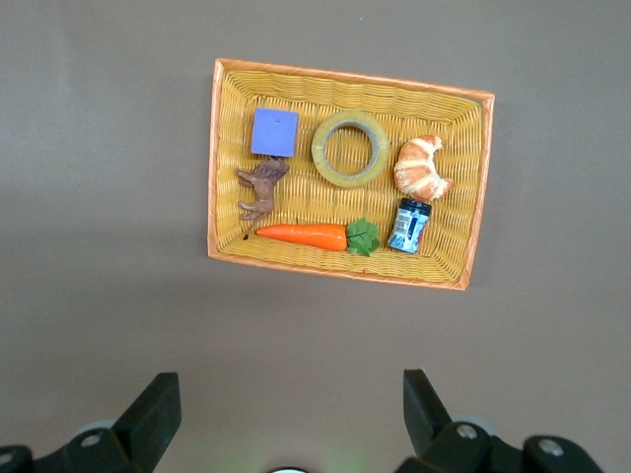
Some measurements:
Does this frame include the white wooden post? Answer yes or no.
No
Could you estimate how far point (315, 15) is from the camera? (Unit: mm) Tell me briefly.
Around 564 mm.
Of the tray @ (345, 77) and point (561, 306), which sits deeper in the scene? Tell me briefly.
Looks like point (561, 306).
